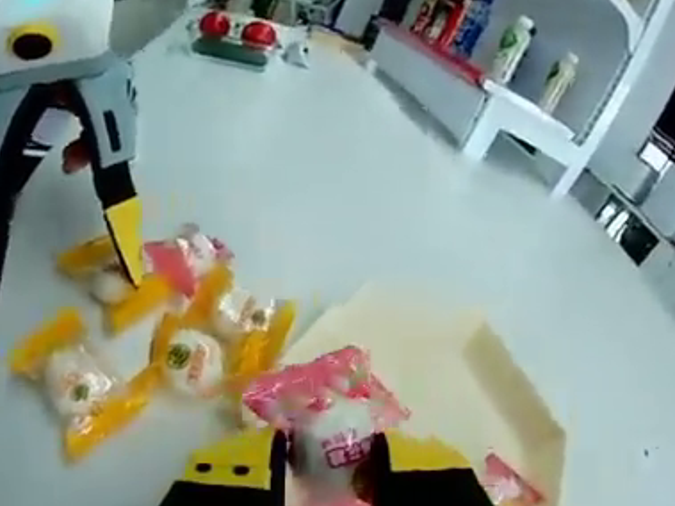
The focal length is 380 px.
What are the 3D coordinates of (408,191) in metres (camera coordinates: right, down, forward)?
(0.092, -0.079, 0.477)

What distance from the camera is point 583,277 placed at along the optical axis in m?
0.52

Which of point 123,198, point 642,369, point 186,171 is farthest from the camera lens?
point 642,369

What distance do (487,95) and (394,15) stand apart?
6009mm

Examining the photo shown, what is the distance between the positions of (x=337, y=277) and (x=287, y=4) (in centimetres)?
577.5

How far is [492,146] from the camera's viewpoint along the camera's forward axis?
36.54 inches

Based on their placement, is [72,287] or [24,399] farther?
[72,287]

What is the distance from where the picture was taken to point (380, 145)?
0.57 m

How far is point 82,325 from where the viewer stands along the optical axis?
0.17m

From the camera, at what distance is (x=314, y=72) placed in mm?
806

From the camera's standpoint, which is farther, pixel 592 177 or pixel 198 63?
pixel 592 177

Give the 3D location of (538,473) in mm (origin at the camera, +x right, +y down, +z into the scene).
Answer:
(136, 148, 195)

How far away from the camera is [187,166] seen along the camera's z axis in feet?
1.11

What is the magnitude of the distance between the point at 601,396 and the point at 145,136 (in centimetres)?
56.3

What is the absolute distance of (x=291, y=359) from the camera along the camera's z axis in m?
0.19

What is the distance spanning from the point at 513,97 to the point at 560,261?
0.36 metres

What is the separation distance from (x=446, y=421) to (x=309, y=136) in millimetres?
397

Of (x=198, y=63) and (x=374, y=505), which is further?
(x=198, y=63)

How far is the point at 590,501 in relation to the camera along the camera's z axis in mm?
204

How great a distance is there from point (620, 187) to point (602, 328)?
213.6 centimetres

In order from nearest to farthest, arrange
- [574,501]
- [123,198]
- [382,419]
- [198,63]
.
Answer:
[382,419]
[123,198]
[574,501]
[198,63]

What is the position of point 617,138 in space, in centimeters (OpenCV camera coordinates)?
(210.4, -85.6, 216.0)

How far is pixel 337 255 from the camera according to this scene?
12.65 inches
